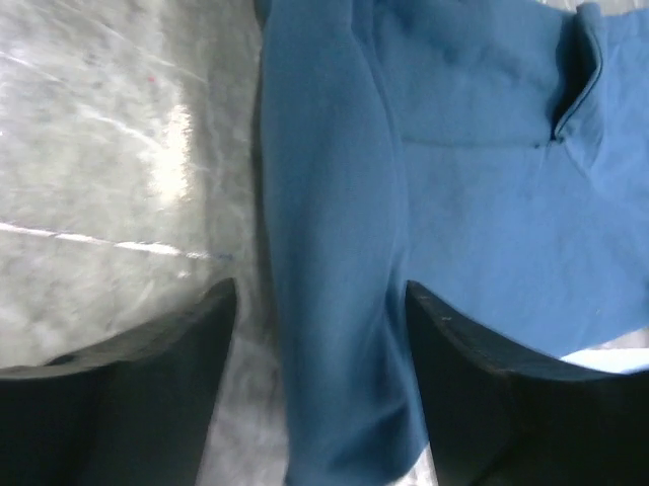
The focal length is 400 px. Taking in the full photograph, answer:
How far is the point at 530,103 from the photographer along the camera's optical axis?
24.3 cm

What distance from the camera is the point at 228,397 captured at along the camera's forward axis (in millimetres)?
163

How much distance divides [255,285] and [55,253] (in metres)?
0.071

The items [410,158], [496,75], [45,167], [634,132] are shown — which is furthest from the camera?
[634,132]

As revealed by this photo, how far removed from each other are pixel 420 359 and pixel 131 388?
3.20 inches

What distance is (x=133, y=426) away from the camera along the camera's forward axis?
0.074 metres

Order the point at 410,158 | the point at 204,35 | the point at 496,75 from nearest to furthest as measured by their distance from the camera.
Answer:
1. the point at 204,35
2. the point at 410,158
3. the point at 496,75

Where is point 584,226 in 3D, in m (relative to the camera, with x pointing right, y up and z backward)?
(0.182, 0.011, -0.286)

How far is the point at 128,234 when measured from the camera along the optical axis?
5.55 inches

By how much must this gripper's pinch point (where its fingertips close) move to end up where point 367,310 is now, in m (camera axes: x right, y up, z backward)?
(0.018, -0.008, -0.001)

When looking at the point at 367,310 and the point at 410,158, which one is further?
the point at 410,158

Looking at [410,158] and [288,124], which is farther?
[410,158]

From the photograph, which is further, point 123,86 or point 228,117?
point 228,117

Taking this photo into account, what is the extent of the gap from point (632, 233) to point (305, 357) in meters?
0.315

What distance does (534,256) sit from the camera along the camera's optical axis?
0.851ft

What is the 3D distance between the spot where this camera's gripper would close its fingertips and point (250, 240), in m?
0.038

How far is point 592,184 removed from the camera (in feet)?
0.944

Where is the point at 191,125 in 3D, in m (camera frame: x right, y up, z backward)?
(-0.054, 0.044, -0.151)

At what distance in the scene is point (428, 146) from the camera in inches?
8.11

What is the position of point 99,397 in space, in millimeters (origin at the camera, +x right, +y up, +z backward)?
(-38, -25, -64)

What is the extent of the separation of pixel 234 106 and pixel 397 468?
0.540ft

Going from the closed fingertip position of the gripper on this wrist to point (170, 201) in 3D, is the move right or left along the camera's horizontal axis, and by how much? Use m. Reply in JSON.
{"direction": "left", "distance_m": 0.055}

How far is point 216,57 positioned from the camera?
15.5 cm

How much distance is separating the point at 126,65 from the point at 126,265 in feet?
0.232

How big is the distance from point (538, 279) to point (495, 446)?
226 mm

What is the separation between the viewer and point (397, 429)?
169mm

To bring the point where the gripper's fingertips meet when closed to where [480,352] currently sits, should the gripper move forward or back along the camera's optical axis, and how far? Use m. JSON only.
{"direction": "back", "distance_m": 0.068}
